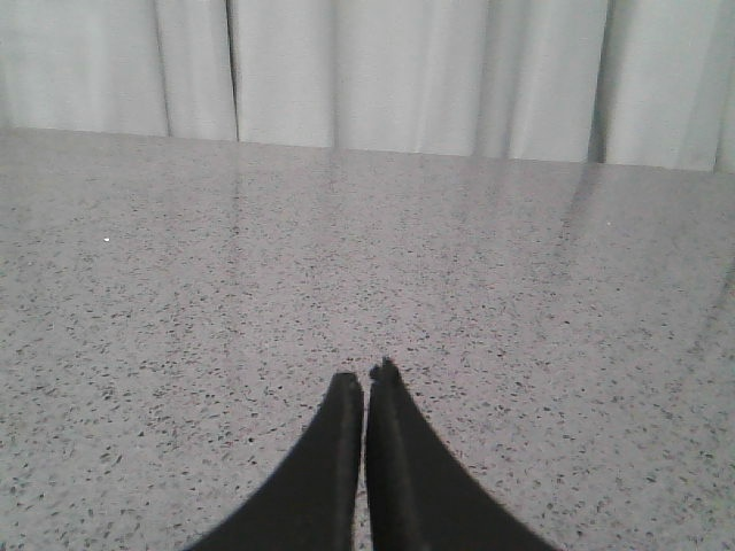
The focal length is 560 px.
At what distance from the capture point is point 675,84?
62.4cm

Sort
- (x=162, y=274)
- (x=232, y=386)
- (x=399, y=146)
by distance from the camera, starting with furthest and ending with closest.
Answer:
(x=399, y=146) → (x=162, y=274) → (x=232, y=386)

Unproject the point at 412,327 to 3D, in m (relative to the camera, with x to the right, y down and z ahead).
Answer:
(0.024, 0.040, 0.305)

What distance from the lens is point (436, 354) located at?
11.19 inches

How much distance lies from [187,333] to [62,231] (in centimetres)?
16.0

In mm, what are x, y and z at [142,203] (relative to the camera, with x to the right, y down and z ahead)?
(-173, -38, 437)

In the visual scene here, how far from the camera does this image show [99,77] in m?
0.58

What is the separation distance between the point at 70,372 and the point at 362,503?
0.19m

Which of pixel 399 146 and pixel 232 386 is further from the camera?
pixel 399 146

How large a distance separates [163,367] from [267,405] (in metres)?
0.05

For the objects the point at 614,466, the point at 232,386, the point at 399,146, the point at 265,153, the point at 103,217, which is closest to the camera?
the point at 614,466

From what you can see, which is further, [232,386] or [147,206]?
[147,206]

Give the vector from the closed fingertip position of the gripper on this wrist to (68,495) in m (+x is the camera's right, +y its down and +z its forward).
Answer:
(-0.101, 0.049, 0.076)

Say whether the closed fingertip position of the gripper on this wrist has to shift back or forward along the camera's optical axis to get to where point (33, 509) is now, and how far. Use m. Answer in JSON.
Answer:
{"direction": "forward", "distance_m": 0.070}

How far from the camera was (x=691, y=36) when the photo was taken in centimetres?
60.2

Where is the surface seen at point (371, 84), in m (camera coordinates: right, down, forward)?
(0.003, -0.187, 0.630)

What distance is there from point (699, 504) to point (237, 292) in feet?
0.78

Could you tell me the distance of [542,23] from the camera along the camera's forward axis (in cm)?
58.9

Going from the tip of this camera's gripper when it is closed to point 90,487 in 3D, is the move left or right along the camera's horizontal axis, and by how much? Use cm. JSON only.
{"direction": "left", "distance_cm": 9.5}

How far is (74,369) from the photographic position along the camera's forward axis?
253 millimetres

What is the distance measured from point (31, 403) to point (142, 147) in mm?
389

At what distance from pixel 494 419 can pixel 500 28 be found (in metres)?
0.49

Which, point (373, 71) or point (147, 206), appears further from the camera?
point (373, 71)

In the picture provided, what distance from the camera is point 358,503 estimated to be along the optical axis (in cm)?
9.5

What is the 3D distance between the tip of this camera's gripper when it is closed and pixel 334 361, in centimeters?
15.7

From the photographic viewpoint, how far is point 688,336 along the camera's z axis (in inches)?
12.51

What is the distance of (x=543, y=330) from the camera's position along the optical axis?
31.2cm
